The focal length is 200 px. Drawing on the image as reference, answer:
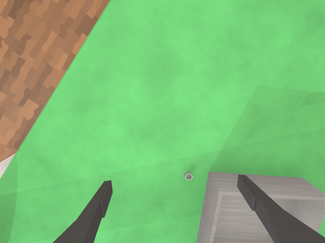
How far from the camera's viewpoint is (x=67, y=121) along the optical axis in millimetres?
235

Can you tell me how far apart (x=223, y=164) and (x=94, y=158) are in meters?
0.166

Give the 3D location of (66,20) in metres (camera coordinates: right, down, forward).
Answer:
(-0.428, -0.451, 0.878)

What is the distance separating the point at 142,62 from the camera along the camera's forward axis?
221 mm

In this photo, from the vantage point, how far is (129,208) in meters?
0.269

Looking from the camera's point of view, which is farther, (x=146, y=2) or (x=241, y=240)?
(x=241, y=240)

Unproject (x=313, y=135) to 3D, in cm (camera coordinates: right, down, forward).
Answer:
(19.2, 1.8, 25.2)

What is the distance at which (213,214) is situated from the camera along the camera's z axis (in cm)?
22.9

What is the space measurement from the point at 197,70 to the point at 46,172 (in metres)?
0.225

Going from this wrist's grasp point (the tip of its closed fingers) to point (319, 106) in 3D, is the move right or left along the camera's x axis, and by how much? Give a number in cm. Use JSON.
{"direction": "right", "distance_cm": 18.4}

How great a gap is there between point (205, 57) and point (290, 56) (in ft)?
0.321

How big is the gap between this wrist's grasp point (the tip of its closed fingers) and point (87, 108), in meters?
0.143

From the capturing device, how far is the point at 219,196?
21.9 cm

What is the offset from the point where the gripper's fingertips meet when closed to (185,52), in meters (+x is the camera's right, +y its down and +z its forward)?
(0.016, -0.123, 0.073)

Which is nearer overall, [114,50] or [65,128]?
[114,50]

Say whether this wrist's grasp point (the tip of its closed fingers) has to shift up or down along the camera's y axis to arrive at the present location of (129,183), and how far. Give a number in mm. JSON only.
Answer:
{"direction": "down", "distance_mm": 35}

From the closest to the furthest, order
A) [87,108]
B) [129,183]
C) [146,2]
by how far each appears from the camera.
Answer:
1. [146,2]
2. [87,108]
3. [129,183]

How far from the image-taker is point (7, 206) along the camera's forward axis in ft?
0.855

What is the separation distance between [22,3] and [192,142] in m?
1.033

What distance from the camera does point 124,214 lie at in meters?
0.271

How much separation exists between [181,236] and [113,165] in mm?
148

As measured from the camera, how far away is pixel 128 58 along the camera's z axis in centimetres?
21.9

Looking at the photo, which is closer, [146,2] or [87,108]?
[146,2]

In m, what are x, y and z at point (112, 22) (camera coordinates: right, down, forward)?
(-0.052, -0.105, 0.209)

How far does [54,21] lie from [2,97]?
0.446m

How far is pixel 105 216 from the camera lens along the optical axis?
27.1 cm

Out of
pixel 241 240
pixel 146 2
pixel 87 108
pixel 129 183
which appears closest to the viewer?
pixel 146 2
